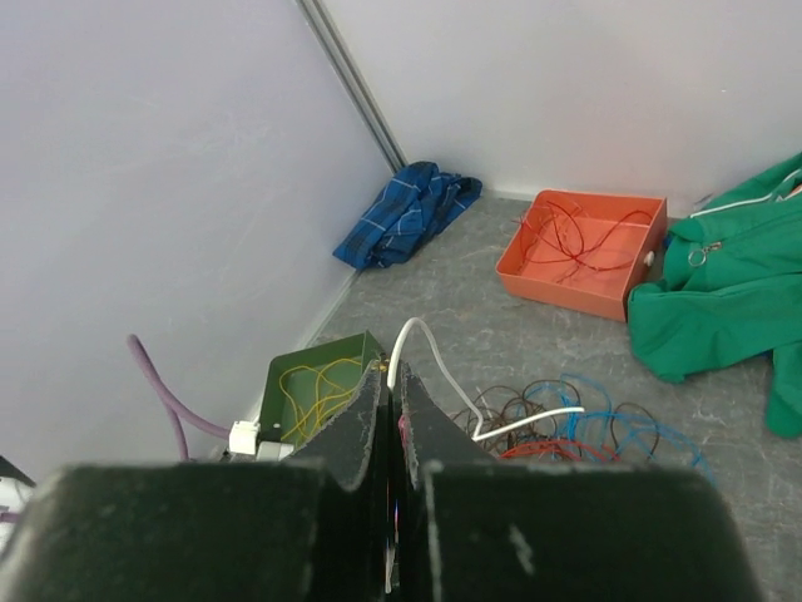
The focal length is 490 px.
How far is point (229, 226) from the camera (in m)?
0.832
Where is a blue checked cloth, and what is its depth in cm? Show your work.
Position in the image: (421, 200)
Edges: (351, 264), (449, 175)
Apparent size = sqrt((449 - 351)**2 + (264 - 175)**2) = 132 px
True size ~ 25.7 cm
Depth = focal length * true size / apparent size = 490 * 25.7 / 132 = 95.4 cm
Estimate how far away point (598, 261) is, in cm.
75.5
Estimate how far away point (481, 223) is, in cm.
91.9
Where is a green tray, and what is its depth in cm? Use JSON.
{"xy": [360, 348], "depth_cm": 83.2}
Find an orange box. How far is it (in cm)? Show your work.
Position in the image: (580, 250)
Edges: (519, 229), (651, 262)
Apparent size = sqrt((651 - 519)**2 + (262 - 229)**2) = 136 px
True size ~ 20.7 cm
Depth = focal length * true size / apparent size = 490 * 20.7 / 136 = 74.6 cm
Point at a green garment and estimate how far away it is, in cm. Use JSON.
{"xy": [724, 304], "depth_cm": 54.3}
